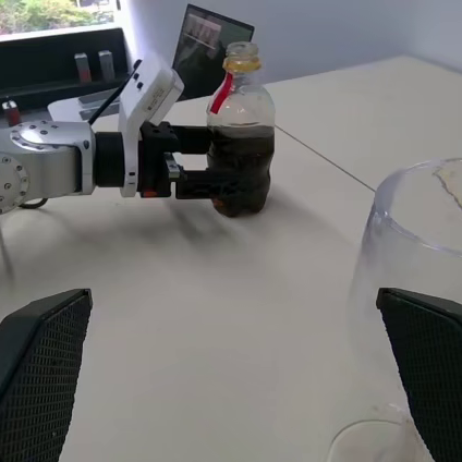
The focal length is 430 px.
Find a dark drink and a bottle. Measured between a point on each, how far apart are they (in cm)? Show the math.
Dark drink: at (243, 149), depth ≈ 39.6 cm
Bottle: at (241, 108), depth ≈ 38.2 cm
Difference in the image plane ≈ 3.4 cm
Depth difference = 39.6 - 38.2 = 1.4 cm
Straight-line distance = √(difference in the image plane² + depth difference²) = √(3.4² + 1.4²) = 3.7 cm
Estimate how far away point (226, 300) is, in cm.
36.1
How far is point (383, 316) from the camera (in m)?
0.10
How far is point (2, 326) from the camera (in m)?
0.08
